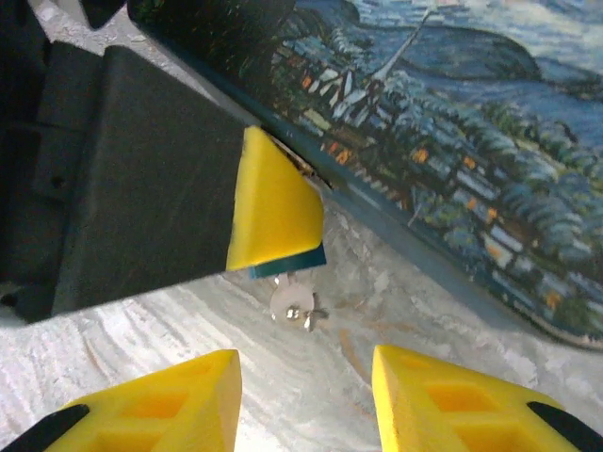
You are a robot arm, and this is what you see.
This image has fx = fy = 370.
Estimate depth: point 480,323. 14.5 centimeters.
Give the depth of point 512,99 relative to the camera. 8.4 centimeters.
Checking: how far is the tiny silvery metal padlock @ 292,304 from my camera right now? 16.6 centimeters.
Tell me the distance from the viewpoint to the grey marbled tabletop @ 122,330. 18.6 centimeters.
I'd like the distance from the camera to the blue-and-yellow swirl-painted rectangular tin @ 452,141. 8.5 centimeters.
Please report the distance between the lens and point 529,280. 7.3 centimeters.
